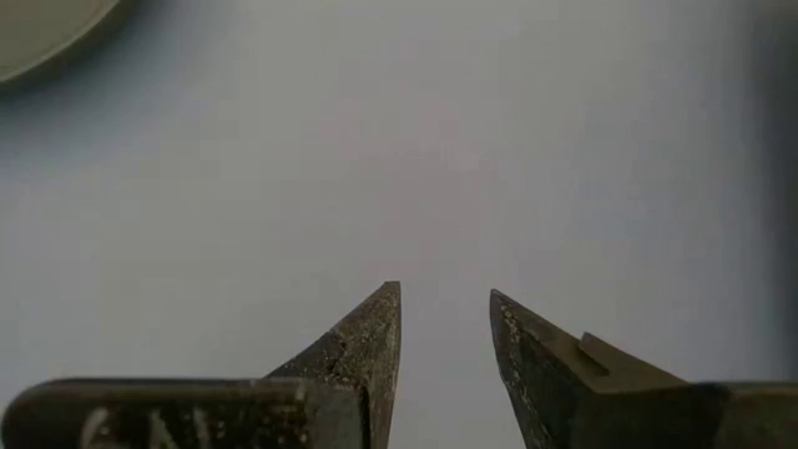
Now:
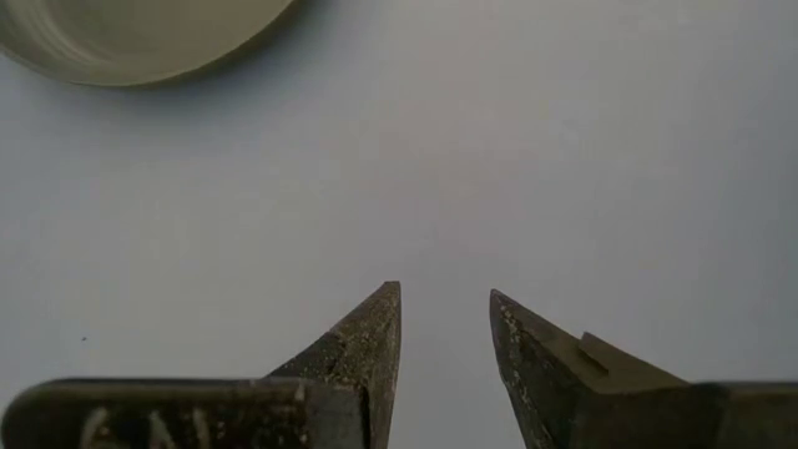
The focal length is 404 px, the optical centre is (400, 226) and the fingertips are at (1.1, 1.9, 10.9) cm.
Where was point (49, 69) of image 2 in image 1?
out of view
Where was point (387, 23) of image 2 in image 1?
[233, 25]
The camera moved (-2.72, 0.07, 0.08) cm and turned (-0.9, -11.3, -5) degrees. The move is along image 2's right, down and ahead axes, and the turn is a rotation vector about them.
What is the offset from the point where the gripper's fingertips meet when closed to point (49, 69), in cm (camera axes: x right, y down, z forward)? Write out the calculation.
Match in image 1: out of view, so can't triangulate
Depth by eye: about 19.7 cm
Right of the camera: about -17.4 cm
Down from the camera: about -7.8 cm
Offset = (right, down, depth) - fingertips = (-17.4, -7.8, 19.7) - (1.1, 1.9, 10.9) = (-18.5, -9.7, 8.8) cm
Between the fingers? no
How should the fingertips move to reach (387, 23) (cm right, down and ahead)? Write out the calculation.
Match in image 1: (233, 25)
Lens distortion: small
Corrected for the turn = (233, 25) rotated by (0.9, 11.3, 5) degrees = (336, 18)
Disparity in x = 336 - 387 = -51 px
Pixels from centre = 336 - 400 = -64 px
Depth = (focal length * move right - pixels from centre * move ahead) / disparity = (404 * (-2.72) - (-64) * 0.08) / (-51) = (-1098.88 - (-5.12)) / (-51) = -1093.76 / (-51) = 21.4 cm
Right of the camera = (x - centre x) * depth / focal length = (387 - 400) * 21.4 / 404 = -0.7 cm
Down from the camera = (y - centre y) * depth / focal length = (23 - 226) * 21.4 / 404 = -10.8 cm
Offset = (right, down, depth) - fingertips = (-0.7, -10.8, 21.4) - (1.1, 1.9, 10.9) = (-1.8, -12.7, 10.5) cm
Between the fingers? no
